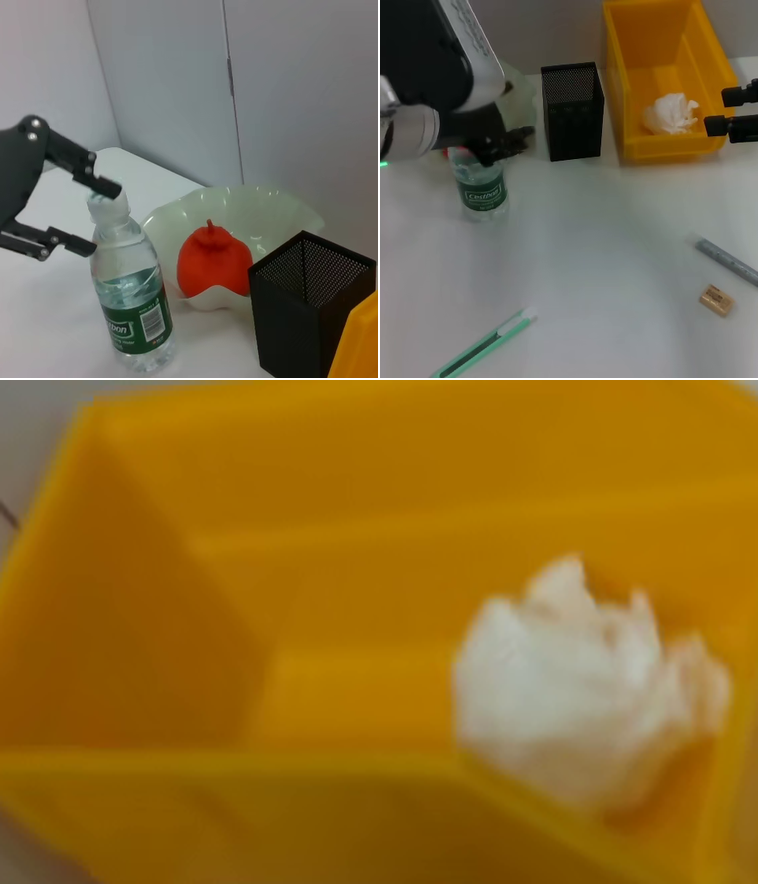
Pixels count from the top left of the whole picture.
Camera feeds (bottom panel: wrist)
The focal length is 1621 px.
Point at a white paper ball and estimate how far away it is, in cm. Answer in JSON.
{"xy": [591, 695], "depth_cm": 43.6}
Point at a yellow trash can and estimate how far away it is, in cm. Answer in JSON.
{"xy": [102, 636], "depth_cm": 50.9}
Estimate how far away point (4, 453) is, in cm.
49.8
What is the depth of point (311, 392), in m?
0.463
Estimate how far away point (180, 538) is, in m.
0.538
